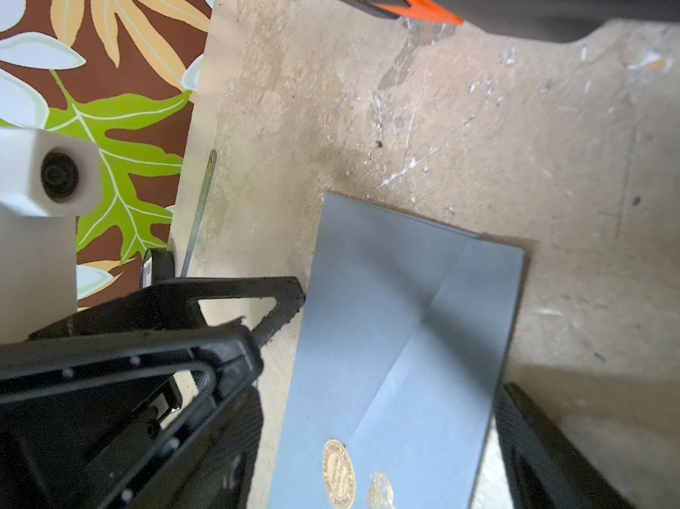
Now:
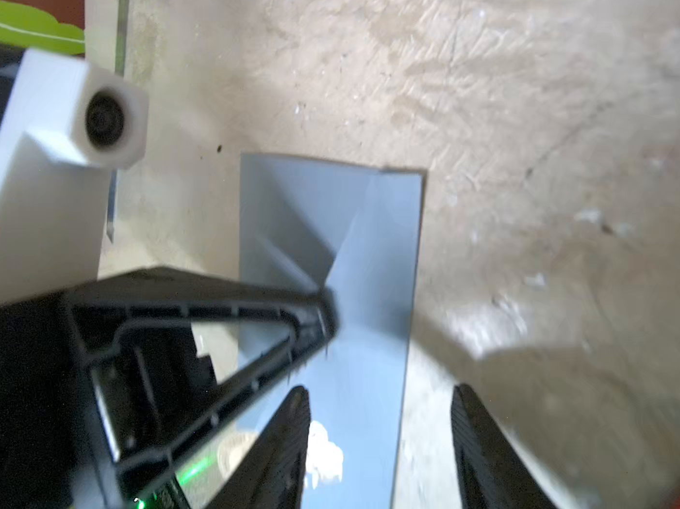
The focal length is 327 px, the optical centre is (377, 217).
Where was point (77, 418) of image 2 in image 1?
out of view
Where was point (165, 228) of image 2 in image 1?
hidden
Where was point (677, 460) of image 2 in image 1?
out of view
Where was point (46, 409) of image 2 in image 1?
out of view
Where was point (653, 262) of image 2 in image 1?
out of view
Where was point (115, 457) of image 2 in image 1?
out of view
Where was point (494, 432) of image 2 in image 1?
on the gripper
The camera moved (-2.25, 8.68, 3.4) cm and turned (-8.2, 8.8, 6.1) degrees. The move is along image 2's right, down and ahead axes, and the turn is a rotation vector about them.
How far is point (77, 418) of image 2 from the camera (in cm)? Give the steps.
Match in image 1: out of view, so can't triangulate
Depth by eye ≈ 9.8 cm
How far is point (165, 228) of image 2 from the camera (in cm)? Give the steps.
Match in image 1: hidden, so can't triangulate
Depth by eye ≈ 24.1 cm
